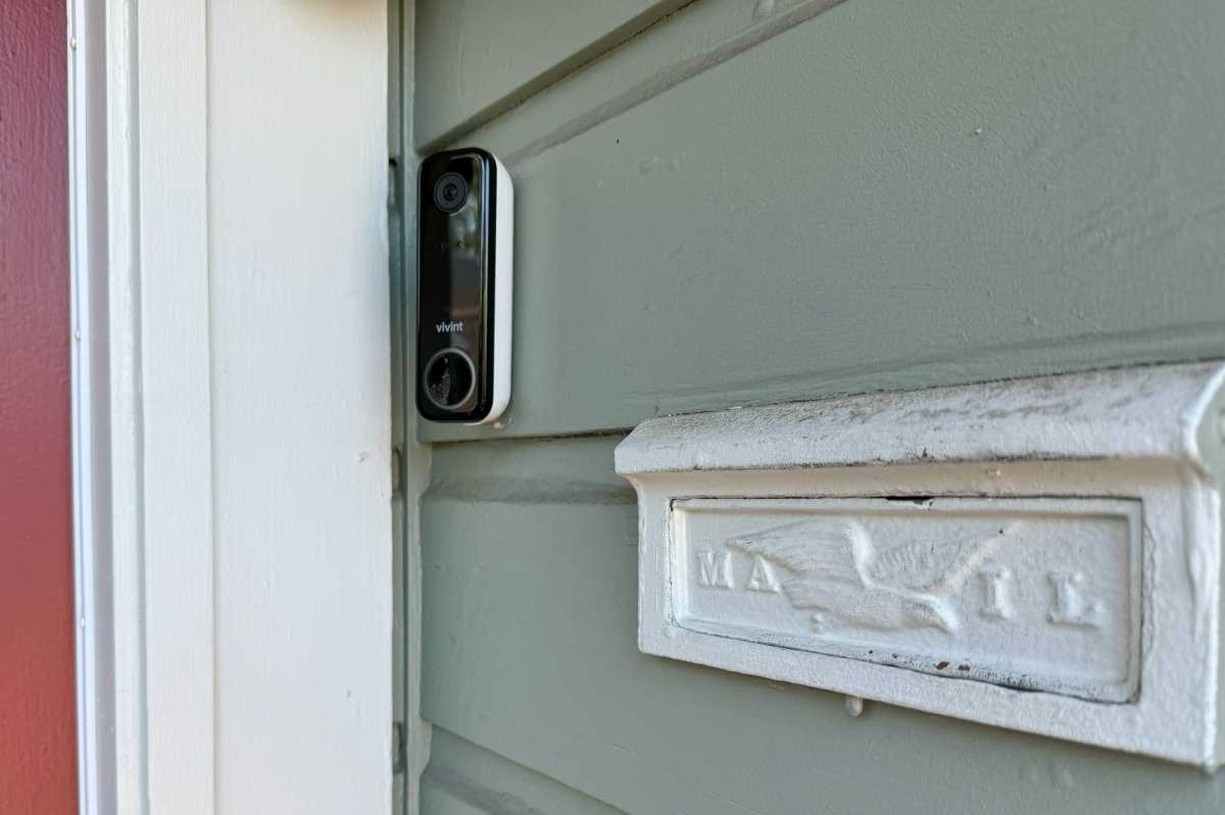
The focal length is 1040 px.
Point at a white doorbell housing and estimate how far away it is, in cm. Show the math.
Location: (463, 288)
Edge pixels: (463, 420), (466, 148)
Size in pixels = sqrt((466 - 463)^2 + (420 - 148)^2) = 272 px
Actual size ≈ 12.2 cm
Depth = focal length * actual size / size in pixels = 1040 * 12.2 / 272 = 46.6 cm
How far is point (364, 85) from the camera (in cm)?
52.8
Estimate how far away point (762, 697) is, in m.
0.36
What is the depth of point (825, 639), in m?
0.33
